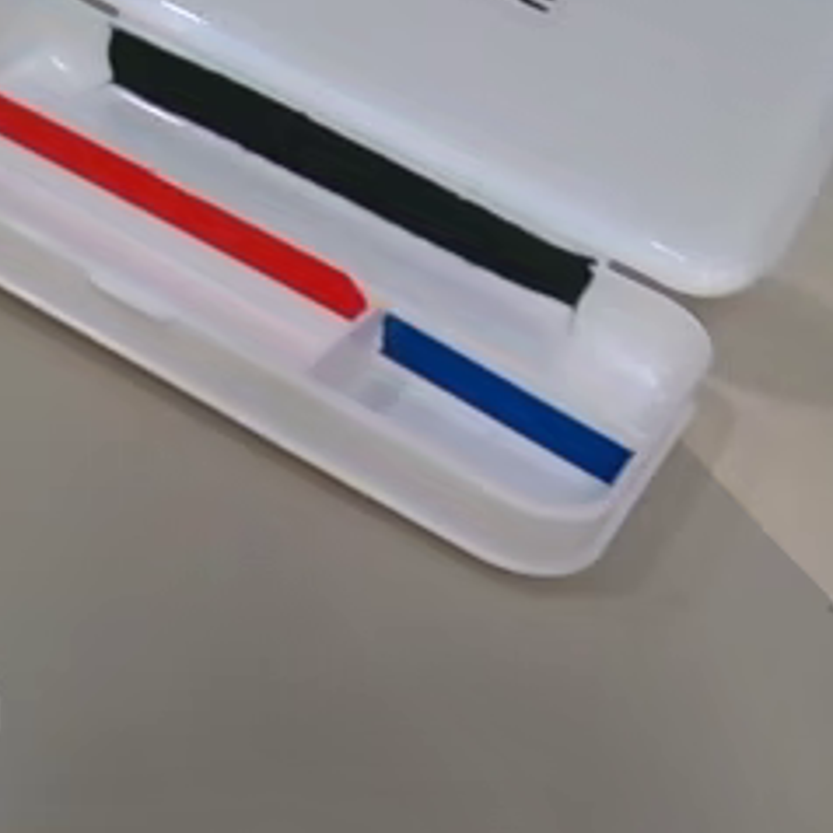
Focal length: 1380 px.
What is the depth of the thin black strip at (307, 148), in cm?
35.3
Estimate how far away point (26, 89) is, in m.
0.343
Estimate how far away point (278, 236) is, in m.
0.322
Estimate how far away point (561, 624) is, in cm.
26.3
